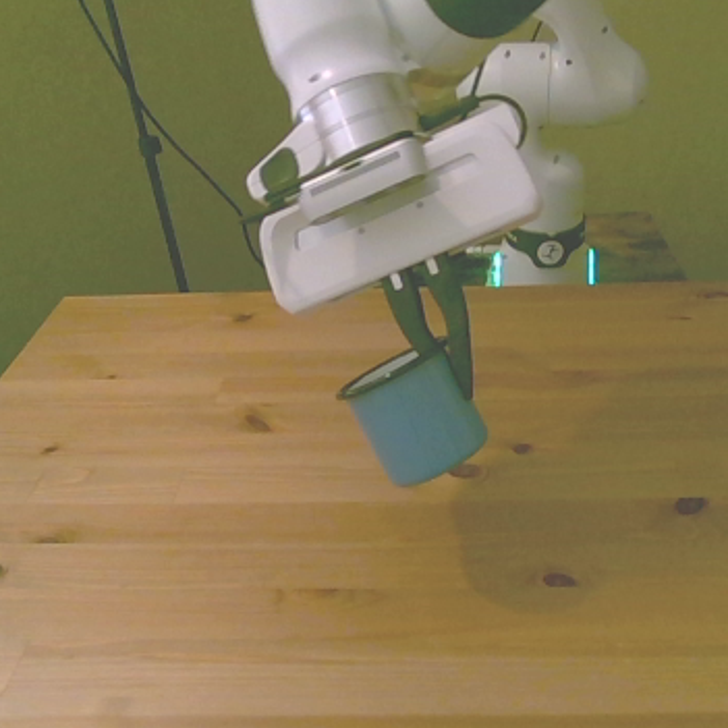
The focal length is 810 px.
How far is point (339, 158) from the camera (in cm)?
54.4
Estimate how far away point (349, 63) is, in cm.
54.1
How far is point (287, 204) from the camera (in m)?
0.567
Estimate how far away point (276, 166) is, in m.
0.562
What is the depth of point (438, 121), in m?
0.565
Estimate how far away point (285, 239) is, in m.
0.578
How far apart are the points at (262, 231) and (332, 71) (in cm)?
12.0
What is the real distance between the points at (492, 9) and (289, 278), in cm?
22.7
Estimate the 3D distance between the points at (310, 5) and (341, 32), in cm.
2.7
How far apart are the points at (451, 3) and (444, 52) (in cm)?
4.9
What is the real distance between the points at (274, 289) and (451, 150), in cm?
15.8
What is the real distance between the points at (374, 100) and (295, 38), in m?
0.069
